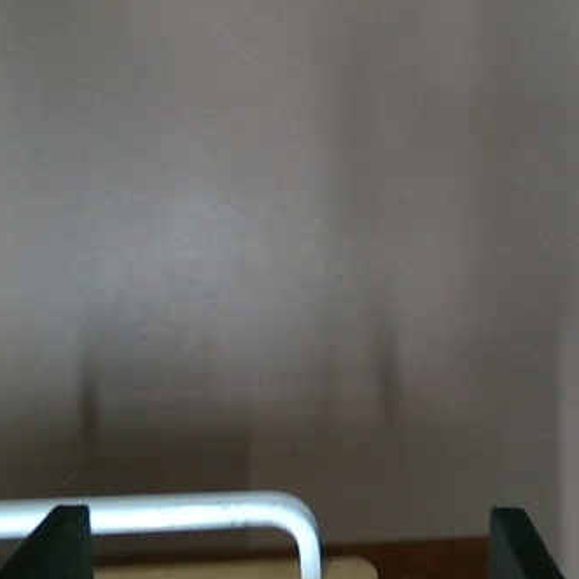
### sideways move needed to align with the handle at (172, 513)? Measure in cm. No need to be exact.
Should be 5 cm left.

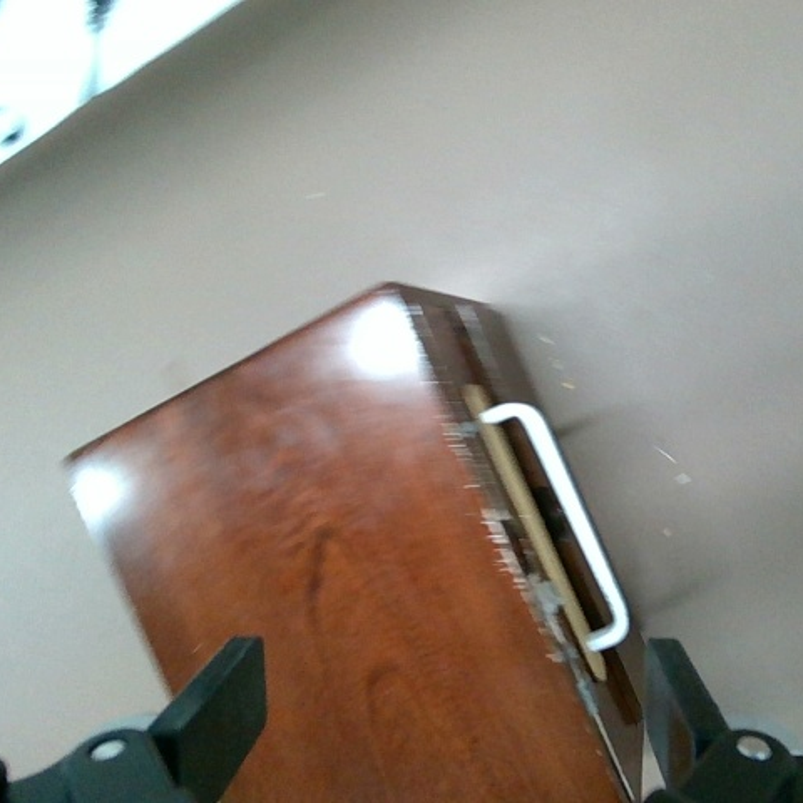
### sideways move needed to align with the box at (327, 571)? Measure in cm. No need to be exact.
Should be 9 cm left.

